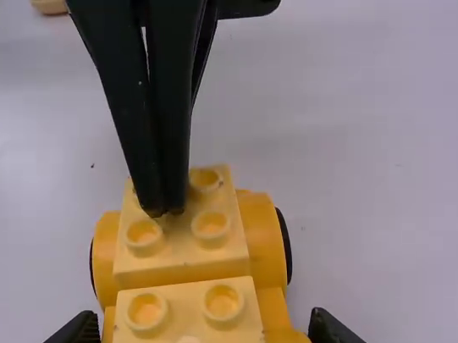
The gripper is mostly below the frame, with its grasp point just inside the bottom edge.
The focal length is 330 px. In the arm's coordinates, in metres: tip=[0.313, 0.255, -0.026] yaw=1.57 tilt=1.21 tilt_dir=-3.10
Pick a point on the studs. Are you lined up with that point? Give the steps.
Studs: at (212, 225)
Spot straight below the gripper: (202, 328)
Offset right in the image ~ 0.005 m
Offset up in the image ~ 0.017 m
Image right, in the arm's axes = (cos(yaw), sin(yaw)) = (cos(1.57), sin(1.57)) = (0.001, 1.000)
Image up, in the arm's axes = (-sin(yaw), cos(yaw)) = (-1.000, 0.001)
Move = offset right * image right + offset up * image up = 0.005 * (0.001, 1.000) + 0.017 * (-1.000, 0.001) = (-0.017, 0.005) m
New position = tip + move = (0.313, 0.255) + (-0.017, 0.005) = (0.296, 0.260) m
Distance to move = sqrt((-0.017)**2 + 0.005**2) = 0.018 m
Lined up (within 0.02 m)? 0.018 < 0.02, so yes
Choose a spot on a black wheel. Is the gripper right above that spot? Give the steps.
Black wheel: at (285, 246)
Spot straight below the gripper: (202, 328)
Offset right in the image ~ 0.027 m
Offset up in the image ~ 0.024 m
Image right, in the arm's axes = (cos(yaw), sin(yaw)) = (cos(1.57), sin(1.57)) = (0.001, 1.000)
Image up, in the arm's axes = (-sin(yaw), cos(yaw)) = (-1.000, 0.001)
Move = offset right * image right + offset up * image up = 0.027 * (0.001, 1.000) + 0.024 * (-1.000, 0.001) = (-0.024, 0.027) m
New position = tip + move = (0.313, 0.255) + (-0.024, 0.027) = (0.289, 0.282) m
Distance to move = sqrt((-0.024)**2 + 0.027**2) = 0.036 m
Lined up (within 0.02 m)? 0.036 >= 0.02, so no
